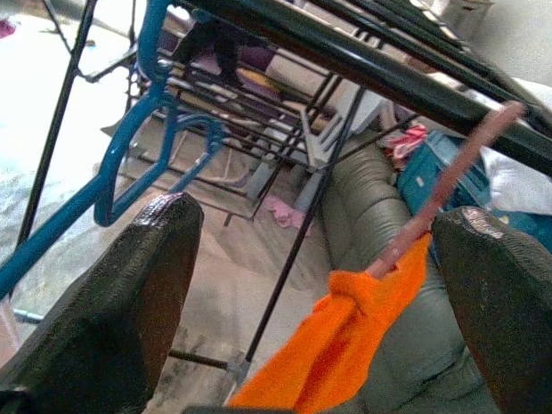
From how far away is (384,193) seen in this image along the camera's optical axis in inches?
43.19

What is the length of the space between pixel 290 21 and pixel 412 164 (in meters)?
0.96

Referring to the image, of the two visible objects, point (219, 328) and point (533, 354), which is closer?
point (533, 354)

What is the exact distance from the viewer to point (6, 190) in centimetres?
103.5

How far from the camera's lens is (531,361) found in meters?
0.07

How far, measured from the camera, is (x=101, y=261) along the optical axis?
2.70 inches

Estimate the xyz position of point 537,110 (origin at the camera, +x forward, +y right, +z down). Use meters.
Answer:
(0.299, 0.221, -0.081)

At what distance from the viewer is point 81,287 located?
2.50 inches

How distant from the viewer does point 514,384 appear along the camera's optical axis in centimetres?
7.2

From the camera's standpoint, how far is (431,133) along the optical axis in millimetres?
1006

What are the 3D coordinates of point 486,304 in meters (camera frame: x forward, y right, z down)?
(0.077, 0.046, 0.021)

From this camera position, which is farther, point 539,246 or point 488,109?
point 488,109

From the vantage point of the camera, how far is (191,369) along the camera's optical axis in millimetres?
852

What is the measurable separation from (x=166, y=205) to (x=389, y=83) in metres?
0.14

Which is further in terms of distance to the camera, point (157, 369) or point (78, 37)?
point (78, 37)

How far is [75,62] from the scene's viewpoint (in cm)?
68.6

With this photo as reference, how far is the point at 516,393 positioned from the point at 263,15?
0.16 m

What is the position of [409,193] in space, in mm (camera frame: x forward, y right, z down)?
(1022, 384, -37)

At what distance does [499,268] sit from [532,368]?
19 millimetres

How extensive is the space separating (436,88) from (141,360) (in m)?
0.18

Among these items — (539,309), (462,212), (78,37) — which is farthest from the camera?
(78,37)

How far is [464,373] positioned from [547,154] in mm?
642

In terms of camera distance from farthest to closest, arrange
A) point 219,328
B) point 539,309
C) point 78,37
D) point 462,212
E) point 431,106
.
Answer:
point 219,328
point 78,37
point 431,106
point 462,212
point 539,309
